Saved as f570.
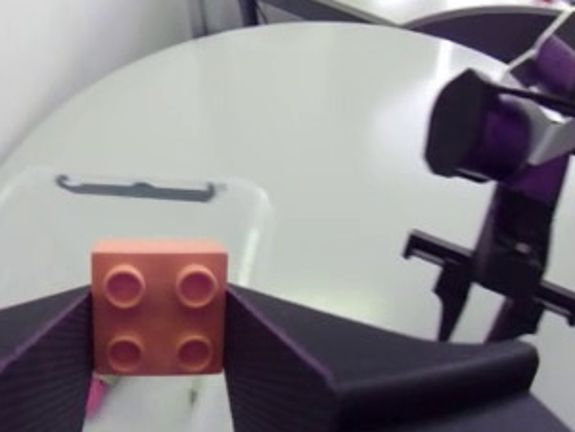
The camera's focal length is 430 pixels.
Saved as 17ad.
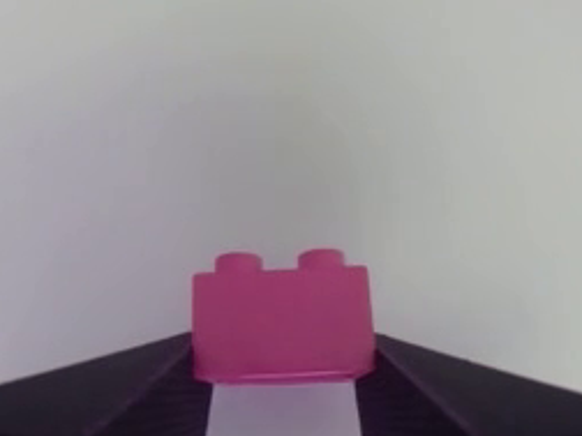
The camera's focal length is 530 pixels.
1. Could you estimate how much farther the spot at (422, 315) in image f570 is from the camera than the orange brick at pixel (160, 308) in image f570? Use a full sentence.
The additional distance from the camera to the spot at (422, 315) in image f570, beyond the orange brick at pixel (160, 308) in image f570, is 30.3 centimeters.
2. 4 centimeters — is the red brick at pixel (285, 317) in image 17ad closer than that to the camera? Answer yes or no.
no
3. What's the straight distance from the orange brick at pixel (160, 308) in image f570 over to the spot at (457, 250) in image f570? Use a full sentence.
Measured in 3D, the distance from the orange brick at pixel (160, 308) in image f570 to the spot at (457, 250) in image f570 is 27.3 centimeters.
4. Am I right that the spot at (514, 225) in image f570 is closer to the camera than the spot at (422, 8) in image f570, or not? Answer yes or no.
yes
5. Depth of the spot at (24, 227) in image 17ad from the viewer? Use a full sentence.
Along the camera's viewing axis, the spot at (24, 227) in image 17ad is 14.5 centimeters out.
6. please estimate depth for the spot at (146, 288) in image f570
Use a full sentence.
Measured from the camera, the spot at (146, 288) in image f570 is 9.3 centimeters away.
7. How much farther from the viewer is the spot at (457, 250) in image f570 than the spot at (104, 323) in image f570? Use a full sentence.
The extra depth of the spot at (457, 250) in image f570 over the spot at (104, 323) in image f570 is 22.5 centimeters.
